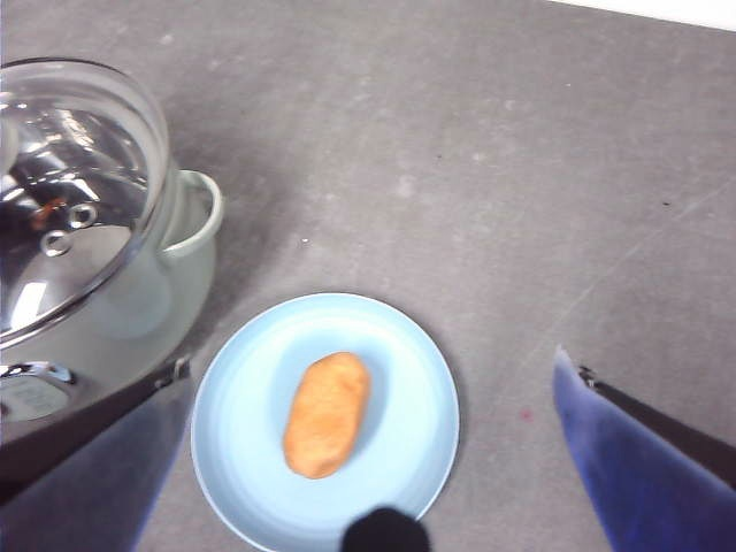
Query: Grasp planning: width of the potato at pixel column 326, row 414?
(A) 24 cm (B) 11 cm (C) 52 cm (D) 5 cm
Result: (D)
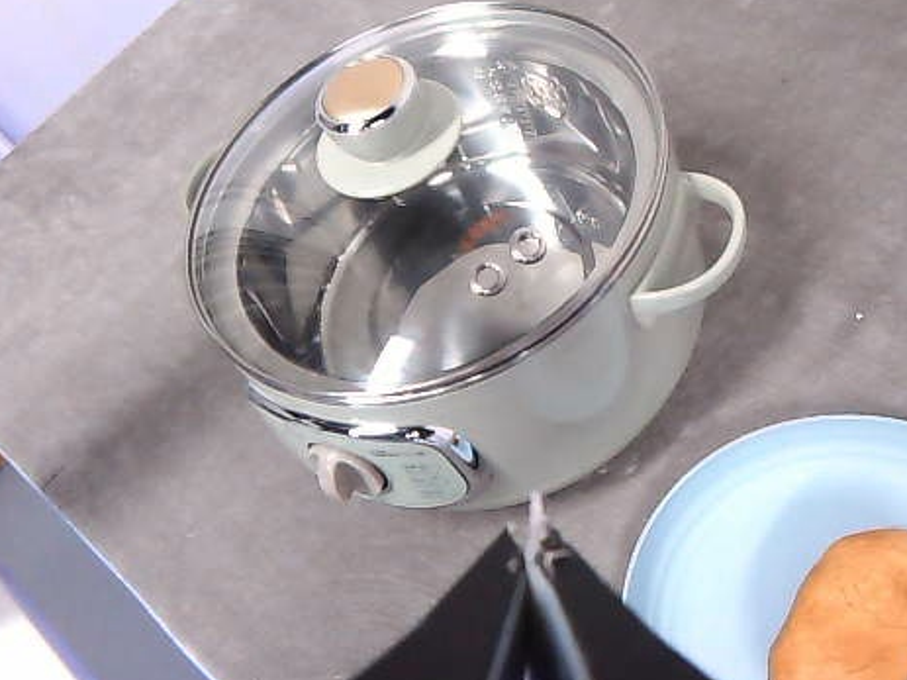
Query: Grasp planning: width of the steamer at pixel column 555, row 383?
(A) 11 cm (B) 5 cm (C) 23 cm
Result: (C)
